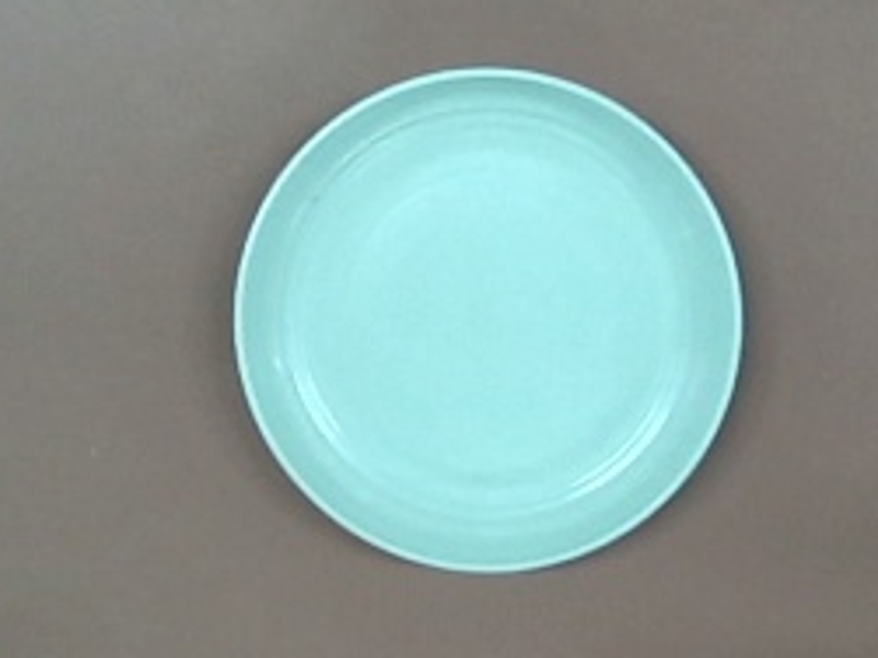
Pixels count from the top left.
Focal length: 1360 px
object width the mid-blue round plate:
19.7 cm.
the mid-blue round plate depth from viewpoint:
55.1 cm.
